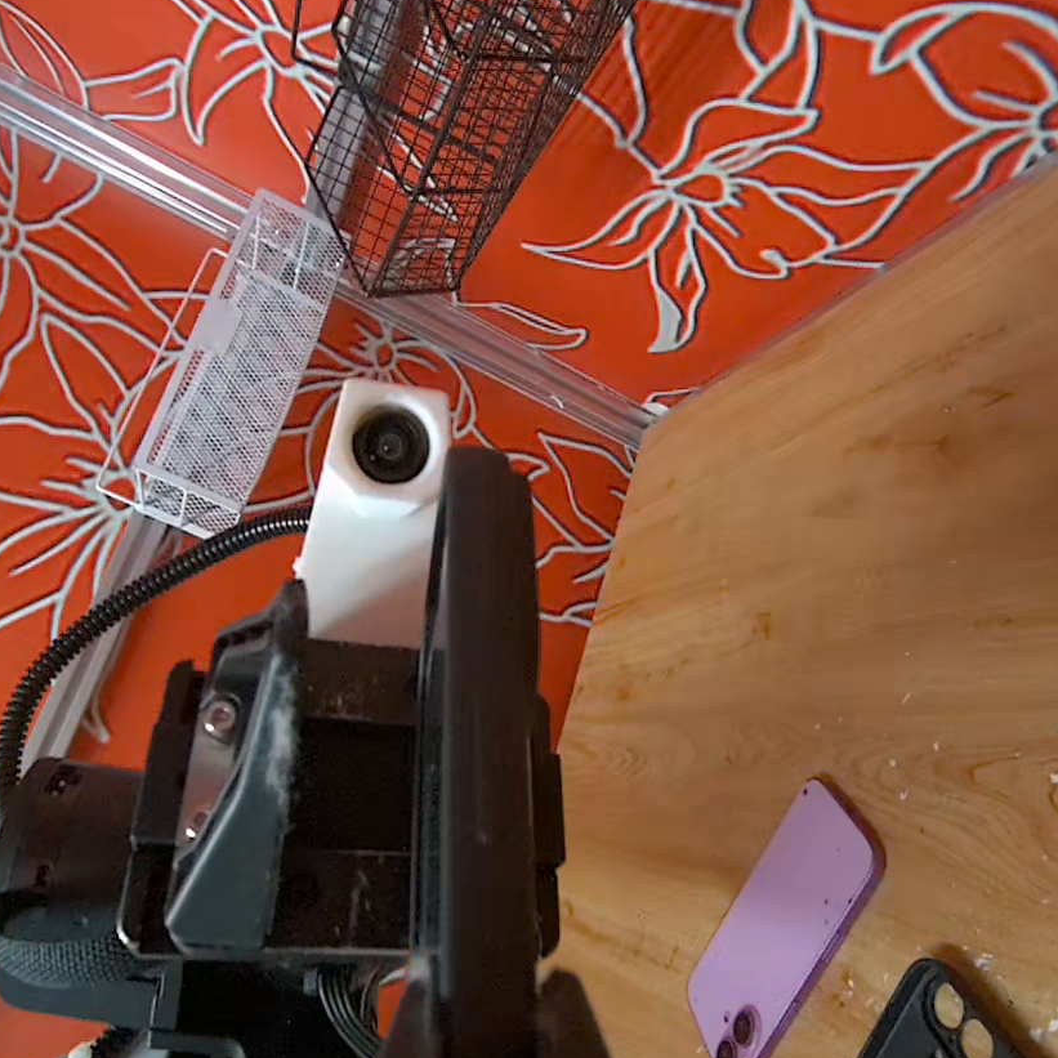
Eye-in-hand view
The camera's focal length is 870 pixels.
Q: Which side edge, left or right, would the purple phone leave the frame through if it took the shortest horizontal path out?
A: right
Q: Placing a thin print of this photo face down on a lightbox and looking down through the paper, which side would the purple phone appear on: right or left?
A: left
